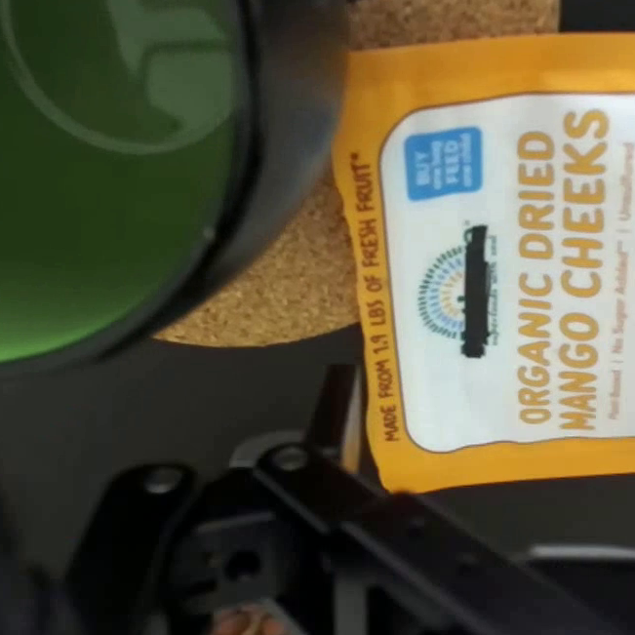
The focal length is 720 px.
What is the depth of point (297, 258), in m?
0.217
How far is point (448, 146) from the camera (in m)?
0.191
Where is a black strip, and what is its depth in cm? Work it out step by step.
Location: (475, 333)
Endpoints: (476, 226), (476, 357)
Apparent size = 357 − 226 = 131 px
Actual size ≈ 4.0 cm
Distance = focal length × actual size / apparent size = 720 × 4.0 / 131 = 22.0 cm
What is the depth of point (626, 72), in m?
0.185
